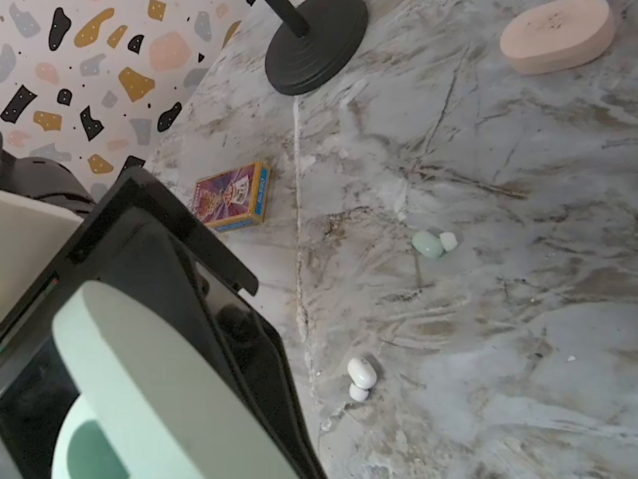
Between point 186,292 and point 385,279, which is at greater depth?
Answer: point 385,279
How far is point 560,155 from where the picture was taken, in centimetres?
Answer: 39.7
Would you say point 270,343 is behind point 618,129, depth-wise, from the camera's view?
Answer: nope
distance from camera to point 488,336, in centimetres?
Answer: 37.2
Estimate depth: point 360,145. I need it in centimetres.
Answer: 48.8
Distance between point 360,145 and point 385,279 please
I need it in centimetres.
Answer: 12.3
